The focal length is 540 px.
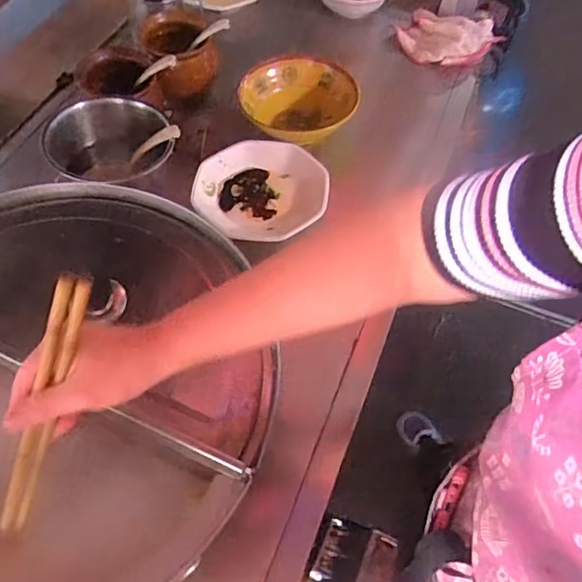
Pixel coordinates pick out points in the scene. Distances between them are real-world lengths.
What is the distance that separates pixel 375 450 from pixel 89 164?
3.170 feet

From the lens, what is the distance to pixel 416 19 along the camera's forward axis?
0.97 meters

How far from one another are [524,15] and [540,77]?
0.22 metres

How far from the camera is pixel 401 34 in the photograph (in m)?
0.95

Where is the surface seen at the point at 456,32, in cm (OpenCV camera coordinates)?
(27.5, -43.0, 90.7)

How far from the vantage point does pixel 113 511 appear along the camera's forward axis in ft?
1.81

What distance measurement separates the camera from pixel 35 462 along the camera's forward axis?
41.5 cm

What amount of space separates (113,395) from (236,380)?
186 millimetres

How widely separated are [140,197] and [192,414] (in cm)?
26.8

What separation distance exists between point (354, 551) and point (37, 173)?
679 mm

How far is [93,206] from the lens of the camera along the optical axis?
2.077 ft

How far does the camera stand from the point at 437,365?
1.35 metres

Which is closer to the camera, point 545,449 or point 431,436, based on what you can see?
point 545,449

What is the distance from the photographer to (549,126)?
1575mm

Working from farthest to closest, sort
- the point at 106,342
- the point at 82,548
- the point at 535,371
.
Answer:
the point at 82,548, the point at 106,342, the point at 535,371

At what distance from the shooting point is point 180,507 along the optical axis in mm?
570

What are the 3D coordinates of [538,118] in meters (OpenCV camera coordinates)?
(0.696, -0.486, 1.532)

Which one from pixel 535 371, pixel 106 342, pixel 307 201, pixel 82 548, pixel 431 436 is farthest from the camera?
pixel 431 436

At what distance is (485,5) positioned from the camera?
128.9 cm

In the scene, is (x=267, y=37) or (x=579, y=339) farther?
(x=267, y=37)

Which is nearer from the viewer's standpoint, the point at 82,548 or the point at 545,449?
the point at 545,449

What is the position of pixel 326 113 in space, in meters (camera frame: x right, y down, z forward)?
(0.053, -0.268, 0.825)

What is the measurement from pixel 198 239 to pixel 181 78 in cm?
33.1
